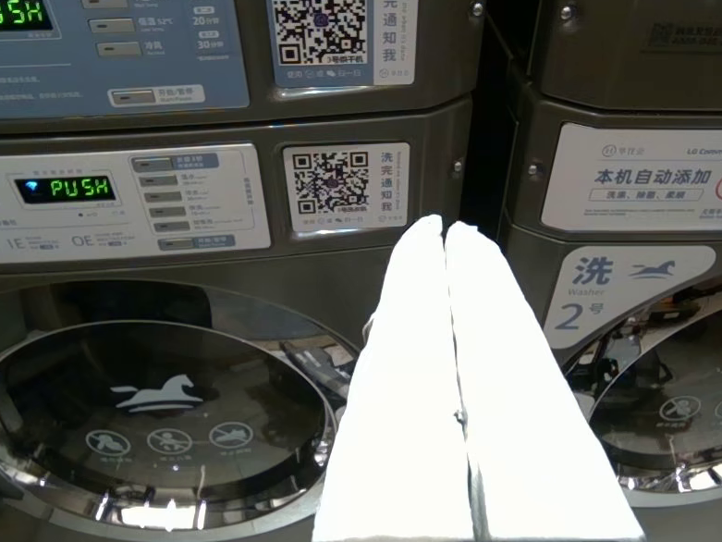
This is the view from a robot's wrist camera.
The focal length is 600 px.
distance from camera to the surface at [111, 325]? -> The surface at [111, 325] sits about 62.2 cm away.
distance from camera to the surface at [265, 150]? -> The surface at [265, 150] sits about 47.4 cm away.
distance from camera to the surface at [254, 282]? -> The surface at [254, 282] sits about 56.9 cm away.
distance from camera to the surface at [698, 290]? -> The surface at [698, 290] sits about 62.0 cm away.
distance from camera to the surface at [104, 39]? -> The surface at [104, 39] sits about 40.4 cm away.
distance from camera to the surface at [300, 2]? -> The surface at [300, 2] sits about 40.1 cm away.
